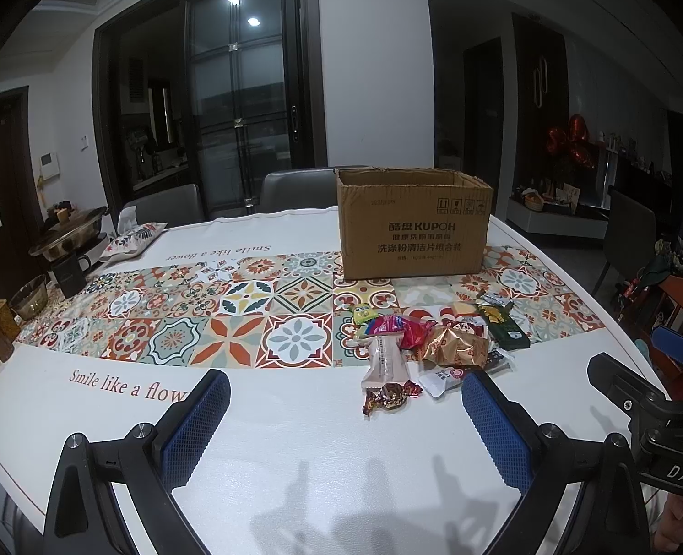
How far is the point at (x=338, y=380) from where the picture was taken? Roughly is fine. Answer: That's 0.28 m.
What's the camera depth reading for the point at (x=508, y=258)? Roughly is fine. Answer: The point at (x=508, y=258) sits about 0.49 m away.
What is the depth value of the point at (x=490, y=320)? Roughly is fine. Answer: I'd say 0.32 m.
